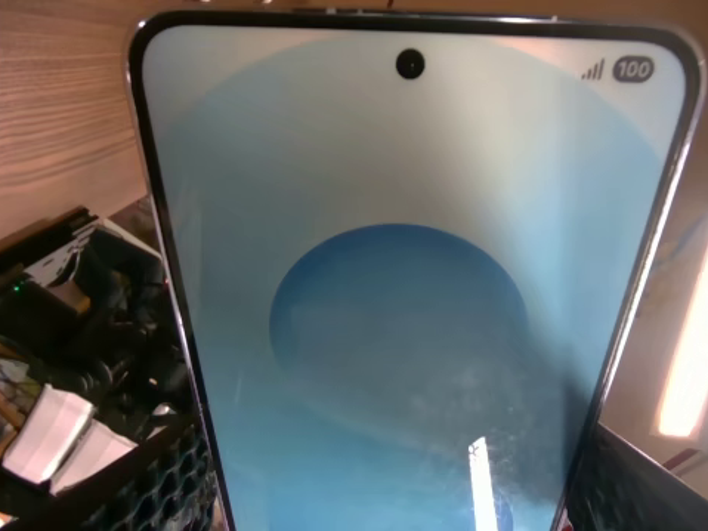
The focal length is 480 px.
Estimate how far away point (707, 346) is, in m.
2.31
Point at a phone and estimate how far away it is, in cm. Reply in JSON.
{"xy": [413, 164], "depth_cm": 6.3}
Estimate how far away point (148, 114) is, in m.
0.06
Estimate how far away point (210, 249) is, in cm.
6.9
